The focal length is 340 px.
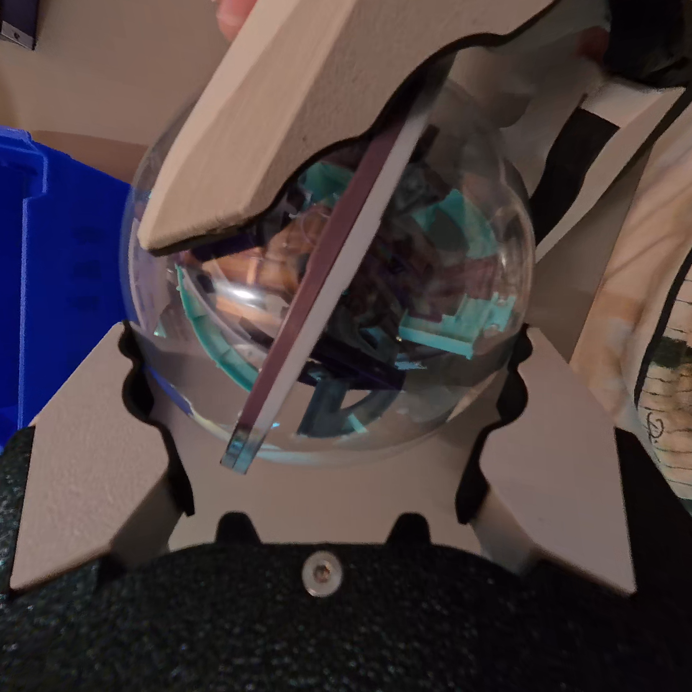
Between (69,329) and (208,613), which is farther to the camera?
(69,329)

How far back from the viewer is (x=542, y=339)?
4.59 inches

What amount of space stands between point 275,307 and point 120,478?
4.8cm

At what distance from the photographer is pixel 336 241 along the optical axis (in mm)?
65

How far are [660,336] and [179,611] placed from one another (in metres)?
0.239

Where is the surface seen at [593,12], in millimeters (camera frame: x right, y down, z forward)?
(64, -87, 92)

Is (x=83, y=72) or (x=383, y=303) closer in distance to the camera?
(x=383, y=303)

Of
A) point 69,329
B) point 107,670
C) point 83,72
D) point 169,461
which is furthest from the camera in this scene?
point 83,72

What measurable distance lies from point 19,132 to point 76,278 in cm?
8.4

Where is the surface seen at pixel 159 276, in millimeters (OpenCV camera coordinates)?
(-52, -19, 91)

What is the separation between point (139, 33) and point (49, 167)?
0.162m

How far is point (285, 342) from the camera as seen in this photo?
0.228ft

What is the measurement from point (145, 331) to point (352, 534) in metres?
0.223

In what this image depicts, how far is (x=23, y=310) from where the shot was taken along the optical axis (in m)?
0.191

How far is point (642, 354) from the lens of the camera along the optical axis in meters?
0.194

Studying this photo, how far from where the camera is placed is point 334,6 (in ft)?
0.154

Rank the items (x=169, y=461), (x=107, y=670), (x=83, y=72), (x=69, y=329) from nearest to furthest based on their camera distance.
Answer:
(x=107, y=670), (x=169, y=461), (x=69, y=329), (x=83, y=72)

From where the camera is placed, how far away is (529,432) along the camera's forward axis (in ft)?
0.266

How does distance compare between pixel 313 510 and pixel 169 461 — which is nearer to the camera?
pixel 169 461

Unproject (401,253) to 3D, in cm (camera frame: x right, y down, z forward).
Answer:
(1.4, -2.4, 8.6)

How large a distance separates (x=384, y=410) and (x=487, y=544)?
1.56 inches

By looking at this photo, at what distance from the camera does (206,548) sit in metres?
0.053

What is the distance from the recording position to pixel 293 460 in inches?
4.12
